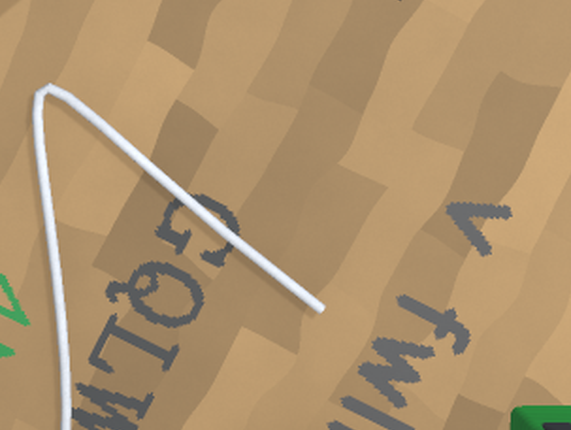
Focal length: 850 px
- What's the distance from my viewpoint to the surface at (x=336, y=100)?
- Around 23.9 cm.
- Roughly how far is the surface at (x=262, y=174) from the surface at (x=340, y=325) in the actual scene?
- It comes to 4.9 cm.
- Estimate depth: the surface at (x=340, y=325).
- I'd say 25.1 cm.
